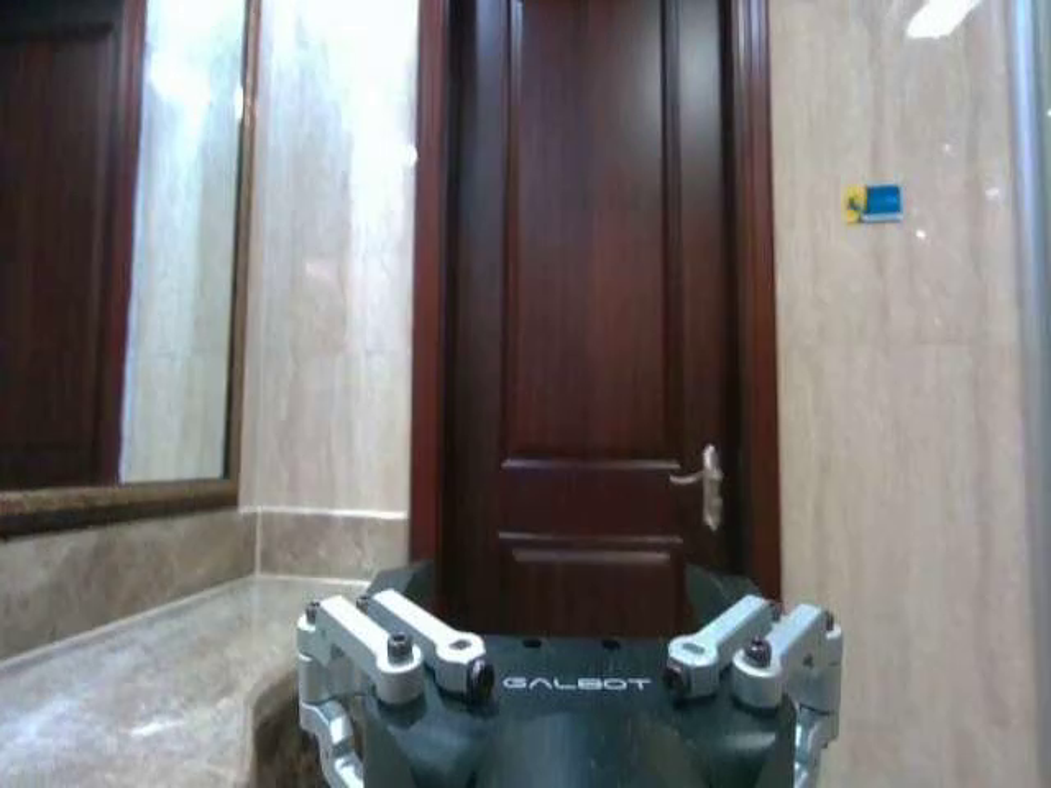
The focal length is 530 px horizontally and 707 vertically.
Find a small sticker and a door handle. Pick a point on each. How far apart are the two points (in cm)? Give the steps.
Small sticker: pixel (866, 204), depth ≈ 118.5 cm
Door handle: pixel (710, 475), depth ≈ 123.7 cm
Gap in the image plane ≈ 56.6 cm
Depth gap = 123.7 − 118.5 = 5.2 cm
Total distance = √(gap in the image plane² + depth gap²) = √(56.6² + 5.2²) = 56.8 cm
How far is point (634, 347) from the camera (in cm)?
130.0
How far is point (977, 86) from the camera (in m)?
1.185
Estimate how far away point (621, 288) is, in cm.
131.6
